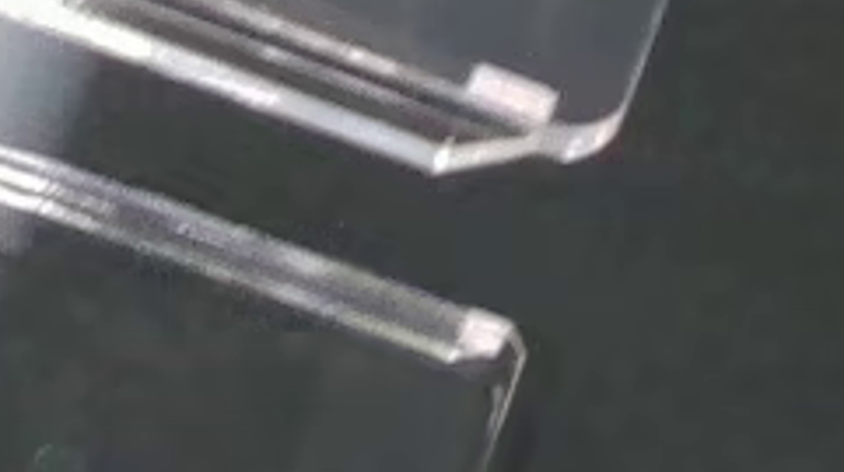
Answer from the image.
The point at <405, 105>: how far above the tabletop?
0.184 m
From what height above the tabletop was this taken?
0.315 m
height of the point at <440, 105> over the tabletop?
0.185 m
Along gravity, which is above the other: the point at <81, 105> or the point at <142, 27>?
The point at <142, 27>
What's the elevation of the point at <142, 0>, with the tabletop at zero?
0.183 m
